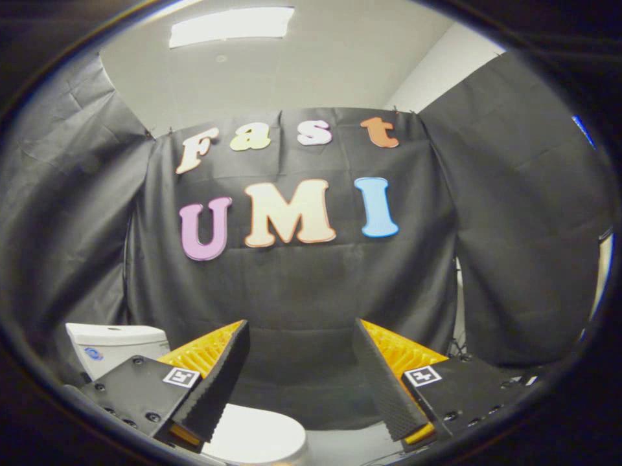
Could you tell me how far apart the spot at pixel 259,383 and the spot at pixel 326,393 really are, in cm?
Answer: Just about 29.1 cm.
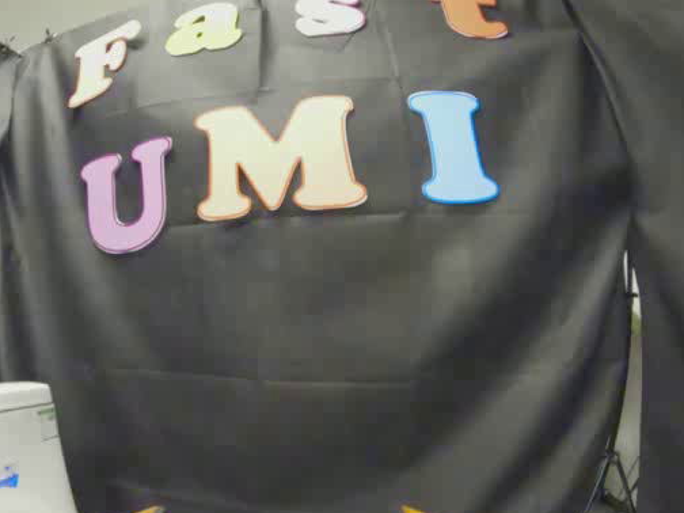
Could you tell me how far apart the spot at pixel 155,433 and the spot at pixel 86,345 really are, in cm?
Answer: Just about 32.5 cm.
